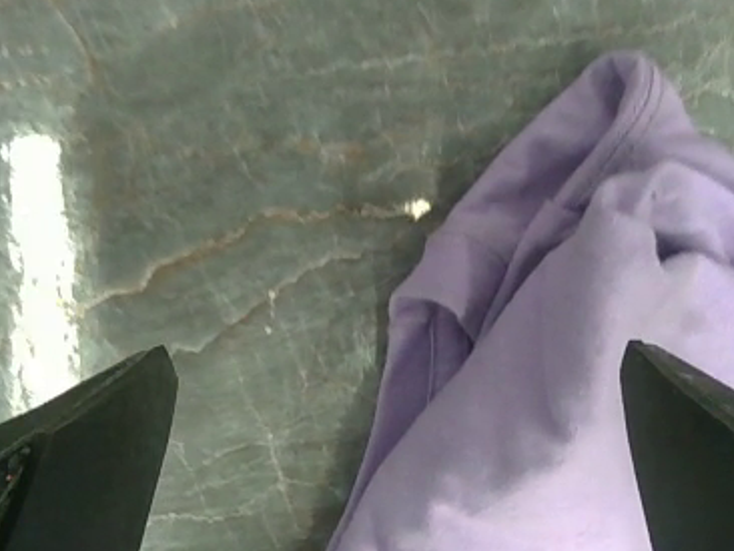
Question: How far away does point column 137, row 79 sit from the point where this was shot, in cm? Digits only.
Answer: 19.4

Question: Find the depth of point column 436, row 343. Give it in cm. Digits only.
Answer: 21.6

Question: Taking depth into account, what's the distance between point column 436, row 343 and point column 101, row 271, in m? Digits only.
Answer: 0.090

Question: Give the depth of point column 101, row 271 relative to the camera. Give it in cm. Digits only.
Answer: 20.2

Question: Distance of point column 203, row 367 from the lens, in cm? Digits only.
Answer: 21.3

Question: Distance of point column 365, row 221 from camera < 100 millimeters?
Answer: No.

